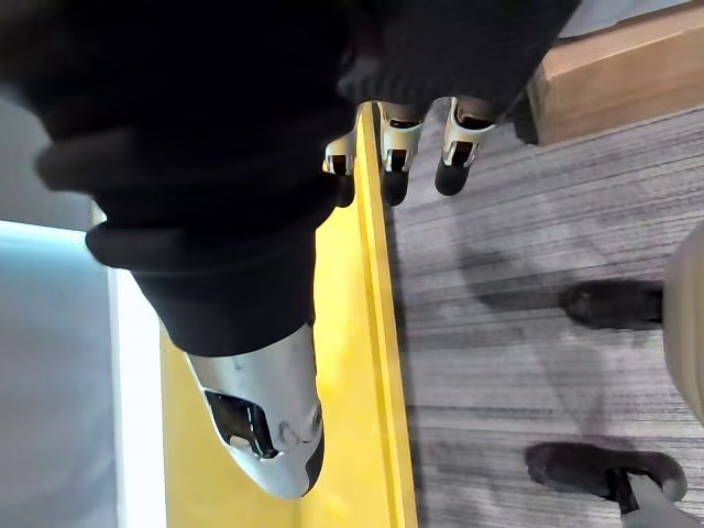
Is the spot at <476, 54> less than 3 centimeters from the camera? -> No
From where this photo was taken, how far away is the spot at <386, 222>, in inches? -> Approx. 26.5 inches
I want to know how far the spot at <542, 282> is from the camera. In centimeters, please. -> Approx. 54.5 centimeters
